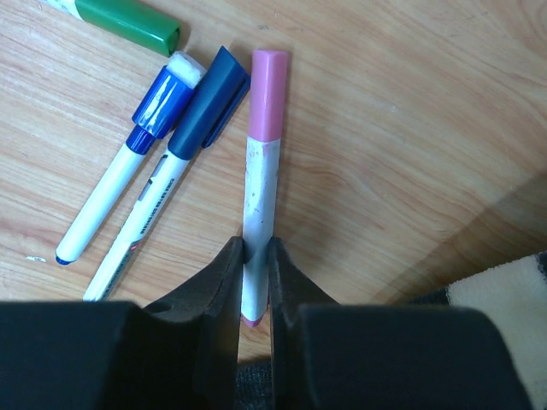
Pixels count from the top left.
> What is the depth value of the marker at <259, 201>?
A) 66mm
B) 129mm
B
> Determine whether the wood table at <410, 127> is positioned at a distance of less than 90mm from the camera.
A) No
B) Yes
A
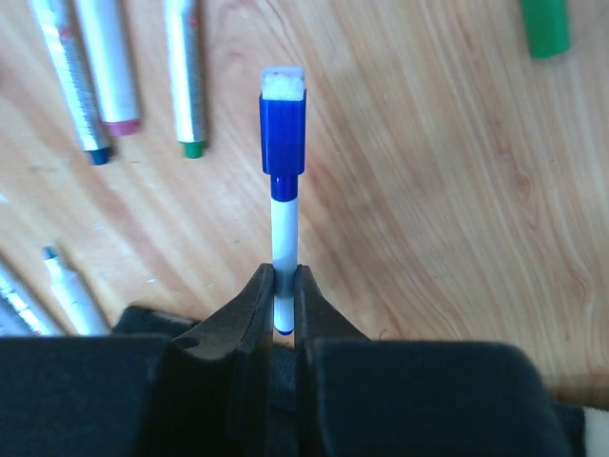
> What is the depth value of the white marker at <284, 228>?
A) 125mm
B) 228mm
A
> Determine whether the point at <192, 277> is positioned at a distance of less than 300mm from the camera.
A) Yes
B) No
A
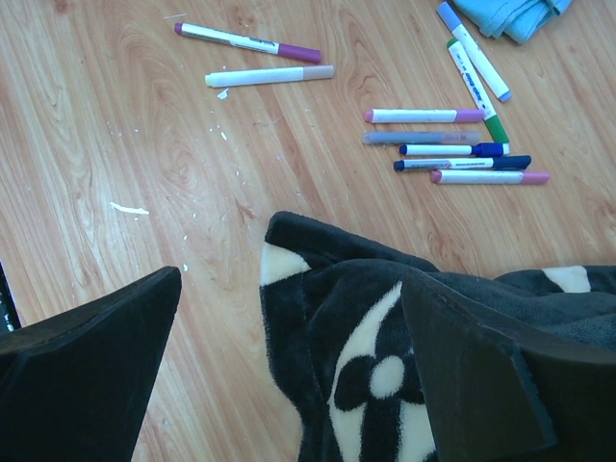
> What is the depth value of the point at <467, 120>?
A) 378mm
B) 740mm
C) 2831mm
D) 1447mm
A
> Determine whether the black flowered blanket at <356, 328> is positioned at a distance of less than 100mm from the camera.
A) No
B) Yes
A
